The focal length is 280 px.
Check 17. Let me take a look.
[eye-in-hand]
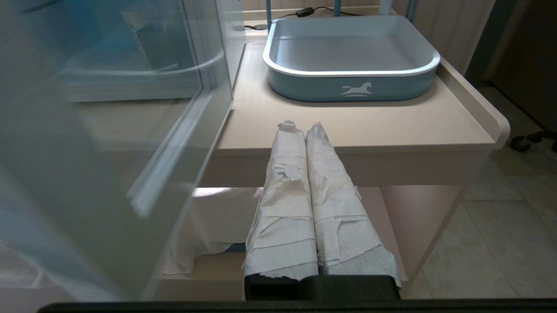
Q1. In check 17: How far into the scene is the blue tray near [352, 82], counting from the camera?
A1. Depth: 51.0cm.

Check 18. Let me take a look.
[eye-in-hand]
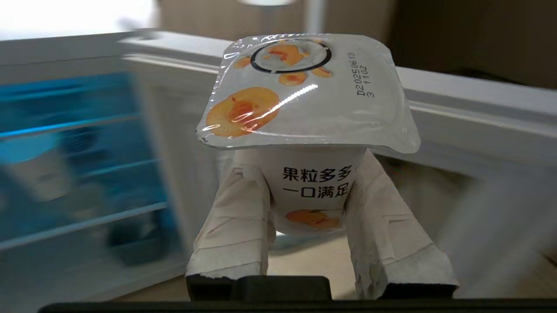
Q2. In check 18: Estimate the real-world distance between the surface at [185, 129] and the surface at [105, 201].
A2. Approximately 28.4cm.

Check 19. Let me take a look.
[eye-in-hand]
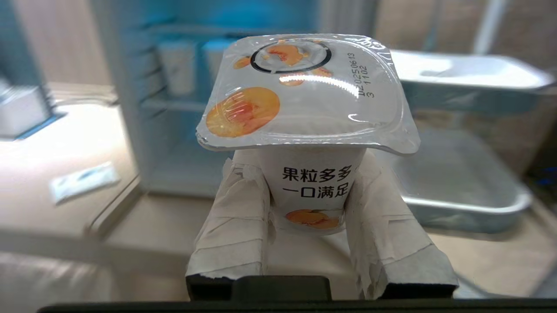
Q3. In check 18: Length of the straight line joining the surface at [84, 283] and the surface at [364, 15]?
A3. It's about 110.5cm.

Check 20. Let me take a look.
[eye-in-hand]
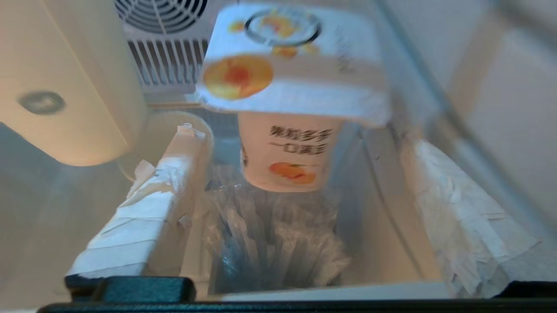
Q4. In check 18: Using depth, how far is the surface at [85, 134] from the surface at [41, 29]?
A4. ~28.8cm

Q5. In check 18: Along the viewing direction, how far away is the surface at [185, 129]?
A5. It's about 28.0cm away.

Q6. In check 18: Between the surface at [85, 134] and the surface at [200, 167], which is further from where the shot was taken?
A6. The surface at [85, 134] is the farther one.

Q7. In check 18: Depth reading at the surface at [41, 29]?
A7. Roughly 25.4cm.

